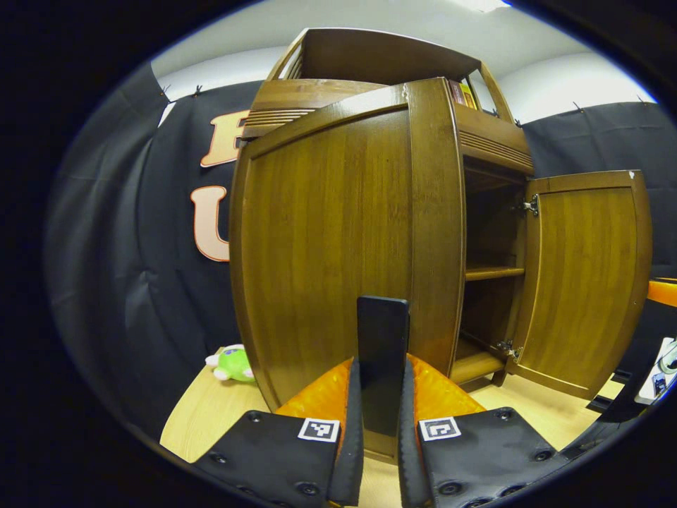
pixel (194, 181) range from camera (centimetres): 74.7
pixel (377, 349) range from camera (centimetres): 11.2
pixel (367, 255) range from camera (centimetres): 15.7
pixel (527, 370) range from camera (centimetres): 30.8
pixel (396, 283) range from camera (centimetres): 14.4
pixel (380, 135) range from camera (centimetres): 14.6
